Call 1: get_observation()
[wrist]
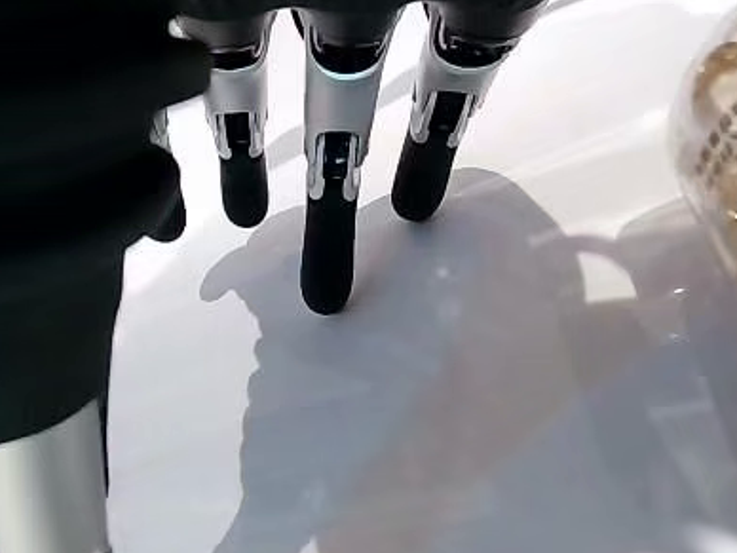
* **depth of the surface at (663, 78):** 151 mm
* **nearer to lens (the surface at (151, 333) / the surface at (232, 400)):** The surface at (232, 400)
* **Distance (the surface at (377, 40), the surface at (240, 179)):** 51 mm
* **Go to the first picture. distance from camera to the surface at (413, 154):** 143 mm
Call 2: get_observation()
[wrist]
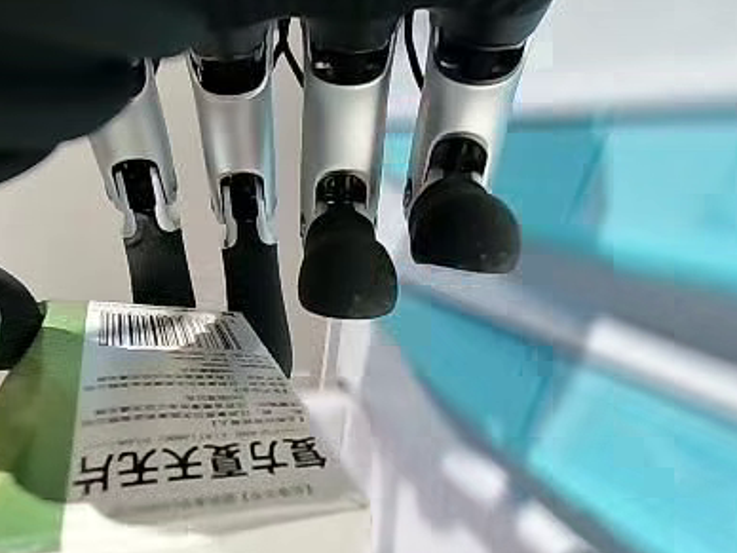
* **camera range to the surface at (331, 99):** 105 mm
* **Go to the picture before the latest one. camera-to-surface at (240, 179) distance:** 152 mm
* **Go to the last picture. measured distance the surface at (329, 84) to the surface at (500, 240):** 38 mm
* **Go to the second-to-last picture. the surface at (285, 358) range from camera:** 152 mm
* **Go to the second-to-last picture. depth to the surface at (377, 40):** 119 mm
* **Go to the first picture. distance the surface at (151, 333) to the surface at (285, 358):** 54 mm
